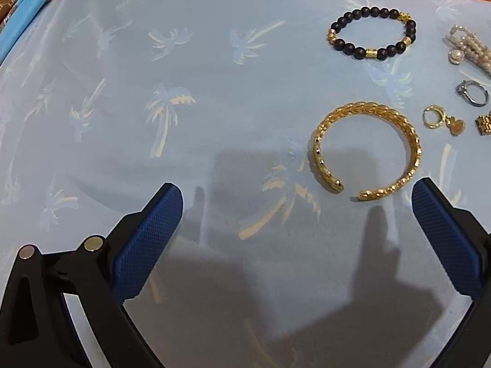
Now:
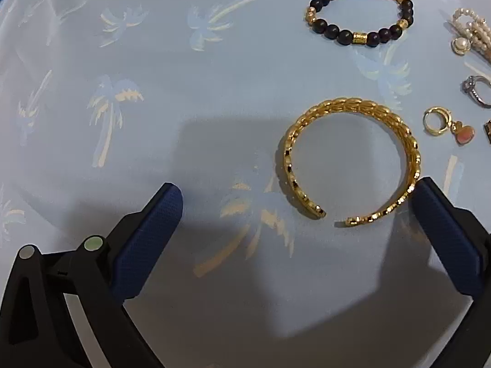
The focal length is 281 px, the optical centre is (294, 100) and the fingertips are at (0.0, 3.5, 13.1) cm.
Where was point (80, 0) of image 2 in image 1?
[125, 20]
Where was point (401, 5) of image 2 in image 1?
[406, 25]
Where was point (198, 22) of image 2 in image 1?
[238, 42]
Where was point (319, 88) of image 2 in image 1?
[341, 93]
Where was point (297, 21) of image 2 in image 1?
[321, 40]
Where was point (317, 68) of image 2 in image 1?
[338, 78]
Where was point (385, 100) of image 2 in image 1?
[392, 101]
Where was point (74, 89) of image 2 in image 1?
[130, 95]
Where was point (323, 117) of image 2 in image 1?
[346, 117]
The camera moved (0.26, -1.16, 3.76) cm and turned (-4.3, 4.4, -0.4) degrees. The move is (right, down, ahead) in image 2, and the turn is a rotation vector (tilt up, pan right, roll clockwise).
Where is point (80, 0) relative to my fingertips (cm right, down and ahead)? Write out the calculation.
Match in image 1: (125, 20)
Lens distortion: too large to triangulate
Estimated depth ≈ 19.7 cm
Right of the camera ≈ -20.4 cm
Down from the camera ≈ -9.4 cm
Offset = (right, down, depth) − fingertips = (-20.4, -9.4, 19.7) − (0.0, 3.5, 13.1) = (-20.4, -12.9, 6.6) cm
Is that point where the fingertips would close? no
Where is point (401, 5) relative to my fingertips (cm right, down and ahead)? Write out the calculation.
Match in image 1: (406, 25)
Lens distortion: too large to triangulate
Estimated depth ≈ 17.1 cm
Right of the camera ≈ 7.2 cm
Down from the camera ≈ -6.3 cm
Offset = (right, down, depth) − fingertips = (7.2, -6.3, 17.1) − (0.0, 3.5, 13.1) = (7.2, -9.8, 4.0) cm
Is that point where the fingertips would close? no
